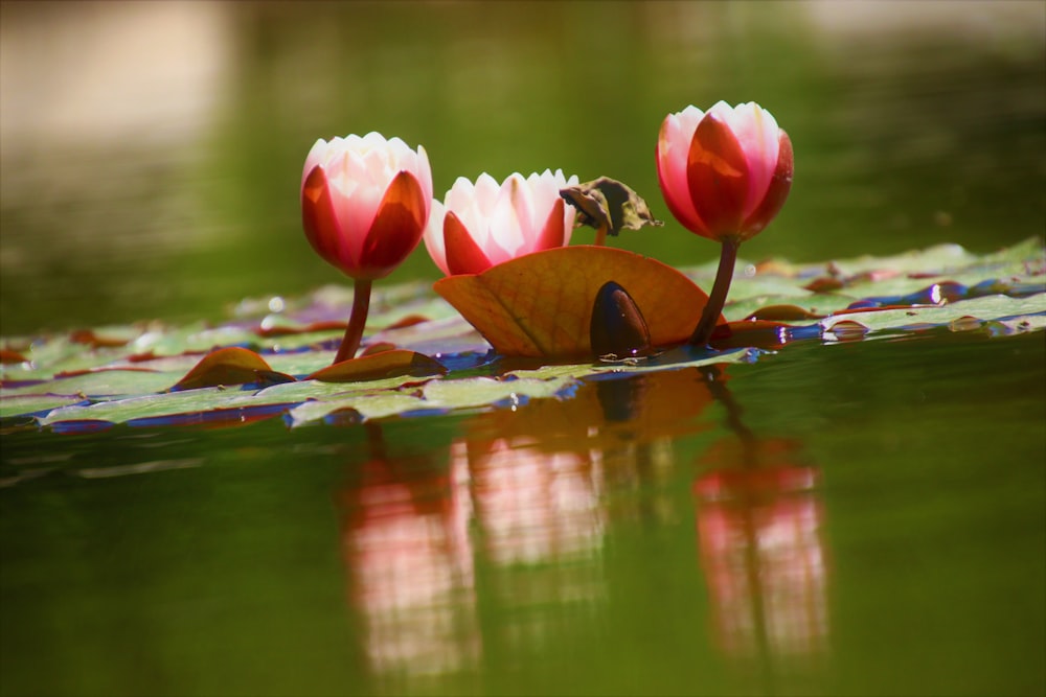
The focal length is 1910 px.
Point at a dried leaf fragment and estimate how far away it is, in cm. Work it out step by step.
Position in the image: (609, 206)
Edge pixels: (560, 191), (663, 223)
Size in the image = √((663 − 560)² + (223 − 191)²) = 108 px
True size ≈ 5.1 cm
Depth = focal length × true size / size in the image = 1910 × 5.1 / 108 = 90.2 cm
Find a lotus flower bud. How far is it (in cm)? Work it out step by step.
Position in the image: (498, 221)
Edge pixels: (425, 244), (576, 183)
Size in the image = √((576 − 425)² + (244 − 183)²) = 163 px
True size ≈ 8.0 cm
Depth = focal length × true size / size in the image = 1910 × 8.0 / 163 = 93.7 cm
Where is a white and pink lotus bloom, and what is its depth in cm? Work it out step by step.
Position in the image: (364, 213)
Edge pixels: (351, 357), (372, 132)
Size in the image = √((372 − 351)² + (357 − 132)²) = 226 px
True size ≈ 10.8 cm
Depth = focal length × true size / size in the image = 1910 × 10.8 / 226 = 91.3 cm
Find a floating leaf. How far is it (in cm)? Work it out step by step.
Position in the image: (569, 297)
Edge pixels: (448, 301), (705, 295)
Size in the image = √((705 − 448)² + (301 − 295)²) = 257 px
True size ≈ 12.2 cm
Depth = focal length × true size / size in the image = 1910 × 12.2 / 257 = 90.7 cm
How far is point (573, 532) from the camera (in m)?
0.654
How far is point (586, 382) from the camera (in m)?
0.871
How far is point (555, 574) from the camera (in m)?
0.623
